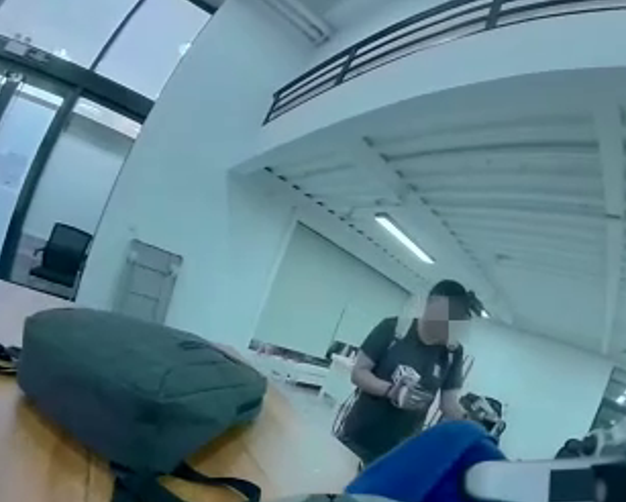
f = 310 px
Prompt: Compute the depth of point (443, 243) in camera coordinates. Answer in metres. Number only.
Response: 3.90

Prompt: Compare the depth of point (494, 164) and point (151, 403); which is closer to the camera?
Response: point (151, 403)

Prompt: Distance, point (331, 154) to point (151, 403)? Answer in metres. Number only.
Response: 3.39

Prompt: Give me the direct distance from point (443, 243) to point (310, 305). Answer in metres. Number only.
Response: 2.37

